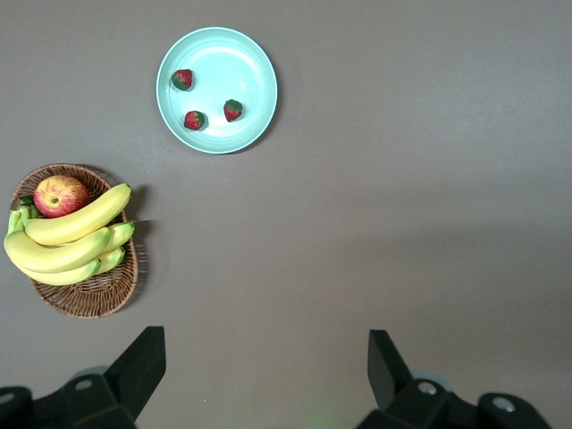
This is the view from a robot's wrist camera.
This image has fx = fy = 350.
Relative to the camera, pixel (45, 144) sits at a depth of 24in.
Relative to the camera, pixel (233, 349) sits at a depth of 26in.
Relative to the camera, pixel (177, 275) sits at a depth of 25in.
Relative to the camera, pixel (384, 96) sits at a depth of 23in.
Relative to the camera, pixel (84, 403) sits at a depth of 4in.
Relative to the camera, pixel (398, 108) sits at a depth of 23in.
